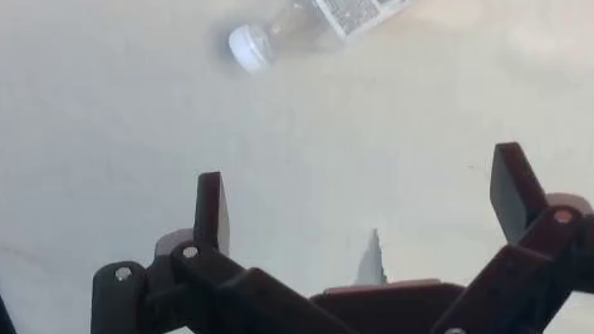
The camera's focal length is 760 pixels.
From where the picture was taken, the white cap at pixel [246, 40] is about 52.6 centimeters away.
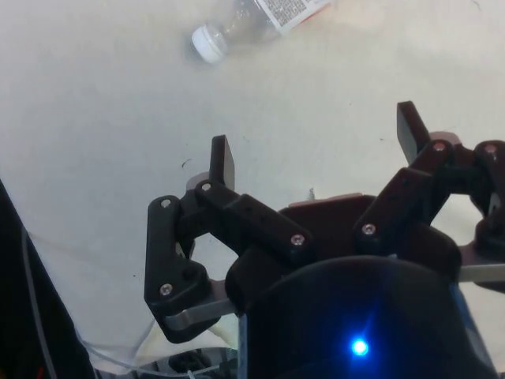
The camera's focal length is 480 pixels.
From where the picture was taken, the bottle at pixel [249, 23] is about 46.0 centimeters away.
